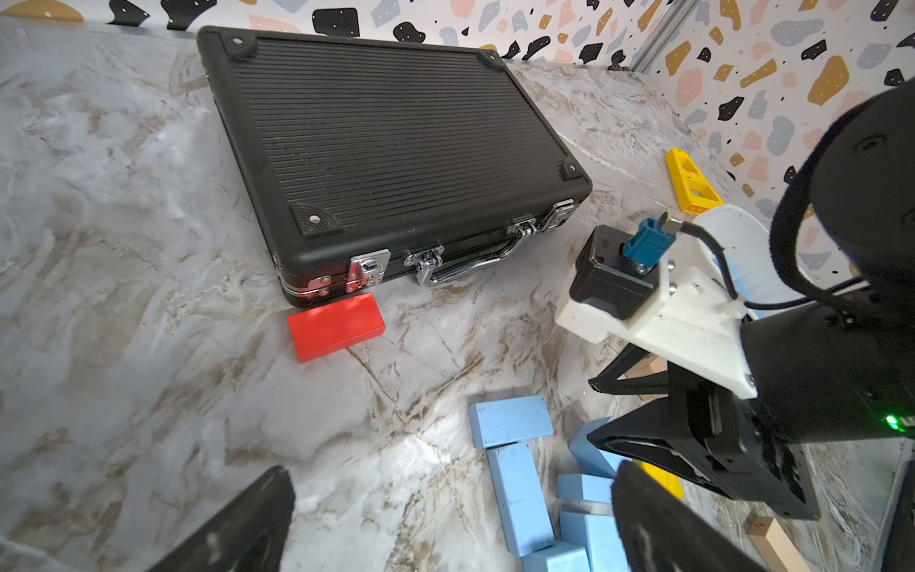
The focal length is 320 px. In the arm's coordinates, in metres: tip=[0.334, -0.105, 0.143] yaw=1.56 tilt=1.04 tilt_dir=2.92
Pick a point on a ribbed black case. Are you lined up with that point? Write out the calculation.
Ribbed black case: at (398, 149)
Spot straight below the gripper: (383, 492)
Offset right in the picture ≈ -0.021 m (measured parallel to the ground, though from here the point appears right of the landing spot)
Offset up in the picture ≈ 0.215 m
Picture right, in the arm's axes = (cos(yaw), sin(yaw)) = (cos(1.56), sin(1.56)) = (0.011, 1.000)
Picture up, in the arm's axes = (-sin(yaw), cos(yaw)) = (-1.000, 0.011)
Move = offset right · picture right + offset up · picture up = -0.021 · (0.011, 1.000) + 0.215 · (-1.000, 0.011) = (-0.215, -0.019) m
Goal = tip + move = (0.334, -0.105) + (-0.215, -0.019) = (0.119, -0.124) m
Length of the move = √((-0.215)² + (-0.019)²) = 0.216 m
Lined up (within 0.02 m)? 0.216 ≥ 0.02, so no
